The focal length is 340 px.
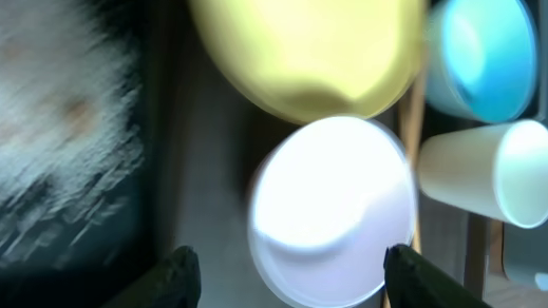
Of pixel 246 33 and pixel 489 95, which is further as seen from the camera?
pixel 489 95

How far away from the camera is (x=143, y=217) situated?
0.211 m

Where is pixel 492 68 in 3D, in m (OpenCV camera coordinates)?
(0.206, -0.081, 0.309)

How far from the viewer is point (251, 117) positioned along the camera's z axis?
9.35 inches

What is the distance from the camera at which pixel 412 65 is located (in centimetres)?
26.7

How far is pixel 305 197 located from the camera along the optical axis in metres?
0.248

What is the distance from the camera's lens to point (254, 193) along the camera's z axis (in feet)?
0.750

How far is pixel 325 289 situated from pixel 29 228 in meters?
0.178

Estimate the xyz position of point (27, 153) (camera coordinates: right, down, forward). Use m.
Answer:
(-0.130, 0.000, 0.187)

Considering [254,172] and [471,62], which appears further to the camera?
[471,62]

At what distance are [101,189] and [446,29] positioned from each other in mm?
258

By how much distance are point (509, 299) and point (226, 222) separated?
1.075 ft

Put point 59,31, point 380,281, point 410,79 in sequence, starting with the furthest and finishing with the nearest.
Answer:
point 410,79
point 380,281
point 59,31

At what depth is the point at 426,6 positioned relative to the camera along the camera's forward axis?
0.993ft

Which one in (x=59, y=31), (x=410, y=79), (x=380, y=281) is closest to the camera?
(x=59, y=31)

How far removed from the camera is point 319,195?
25.3 centimetres

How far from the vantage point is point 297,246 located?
244mm

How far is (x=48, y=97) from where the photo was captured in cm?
18.9

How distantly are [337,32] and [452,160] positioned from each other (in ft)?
0.437

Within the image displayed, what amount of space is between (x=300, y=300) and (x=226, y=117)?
0.415ft

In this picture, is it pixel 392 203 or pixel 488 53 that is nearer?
pixel 392 203

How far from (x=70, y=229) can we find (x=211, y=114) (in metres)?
0.104

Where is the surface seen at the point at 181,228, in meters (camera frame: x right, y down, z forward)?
(-0.058, 0.047, 0.220)
